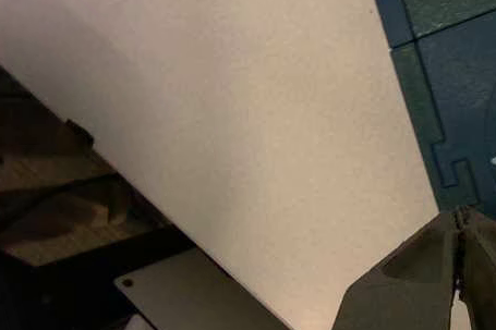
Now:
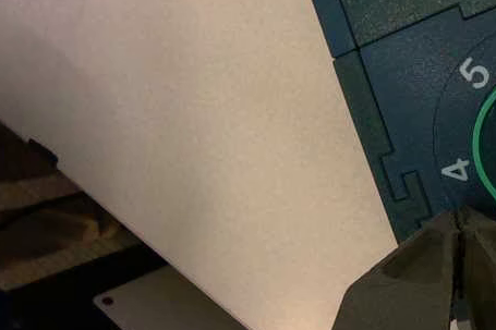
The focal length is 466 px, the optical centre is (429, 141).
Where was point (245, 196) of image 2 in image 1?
[278, 183]
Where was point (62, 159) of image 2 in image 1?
[98, 141]
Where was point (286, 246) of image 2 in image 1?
[316, 234]
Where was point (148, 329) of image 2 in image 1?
[166, 313]
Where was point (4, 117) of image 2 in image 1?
[44, 97]
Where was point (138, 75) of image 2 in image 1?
[178, 61]
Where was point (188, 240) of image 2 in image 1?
[218, 224]
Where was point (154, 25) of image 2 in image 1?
[196, 13]
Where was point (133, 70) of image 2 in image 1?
[173, 56]
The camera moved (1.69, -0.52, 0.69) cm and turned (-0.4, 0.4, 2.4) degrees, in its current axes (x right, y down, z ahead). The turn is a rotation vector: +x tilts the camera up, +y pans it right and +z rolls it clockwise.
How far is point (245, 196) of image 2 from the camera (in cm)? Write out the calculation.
Match in image 1: (278, 183)
Lens distortion: small
With the camera's turn undone = (278, 183) rotated by (0.4, -0.4, -2.4) degrees = (276, 186)
Parallax in x = 276 - 245 = 31 px
Pixels from centre = 276 - 429 = -153 px
Depth = (focal length · move right - pixels from centre · move ahead) / parallax = (466 · 1.69 - (-153) · 0.69) / 31 = (787.54 - (-105.57)) / 31 = 893.11 / 31 = 28.8 cm
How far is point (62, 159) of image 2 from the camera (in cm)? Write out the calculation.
Match in image 1: (98, 141)
Lens distortion: too large to triangulate
Depth by eye ≈ 31.9 cm
